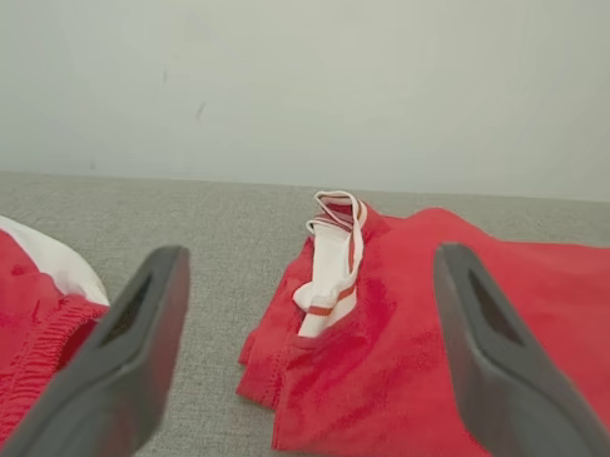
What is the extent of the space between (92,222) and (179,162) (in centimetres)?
24.9

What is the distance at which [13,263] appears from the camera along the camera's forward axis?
0.329m

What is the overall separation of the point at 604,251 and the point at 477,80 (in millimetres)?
266

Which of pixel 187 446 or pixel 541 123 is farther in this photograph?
pixel 541 123

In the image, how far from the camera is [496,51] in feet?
1.865

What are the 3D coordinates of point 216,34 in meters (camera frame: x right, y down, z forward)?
(-0.083, -0.182, 0.570)

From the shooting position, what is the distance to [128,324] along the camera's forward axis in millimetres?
91

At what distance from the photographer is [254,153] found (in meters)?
0.632

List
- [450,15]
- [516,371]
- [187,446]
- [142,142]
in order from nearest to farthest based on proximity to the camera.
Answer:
[516,371], [187,446], [450,15], [142,142]

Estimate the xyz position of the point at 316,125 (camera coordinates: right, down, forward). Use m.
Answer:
(0.011, -0.103, 0.613)

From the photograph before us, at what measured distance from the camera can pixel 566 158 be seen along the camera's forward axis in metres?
0.621

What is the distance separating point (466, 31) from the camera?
0.560m

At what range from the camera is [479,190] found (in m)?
0.644

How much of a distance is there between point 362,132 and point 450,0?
150 millimetres

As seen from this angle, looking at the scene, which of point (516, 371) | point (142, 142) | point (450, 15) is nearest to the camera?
point (516, 371)

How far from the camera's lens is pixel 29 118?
61.9 cm

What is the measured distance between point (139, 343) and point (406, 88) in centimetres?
54.0

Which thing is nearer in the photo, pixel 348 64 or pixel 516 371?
pixel 516 371

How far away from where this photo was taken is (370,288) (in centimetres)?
28.9

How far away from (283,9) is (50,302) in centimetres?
37.1

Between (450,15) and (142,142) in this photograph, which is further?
(142,142)

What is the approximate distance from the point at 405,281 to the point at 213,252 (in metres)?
0.129

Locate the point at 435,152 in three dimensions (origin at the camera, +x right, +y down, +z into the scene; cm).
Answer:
(13.3, -7.9, 62.3)
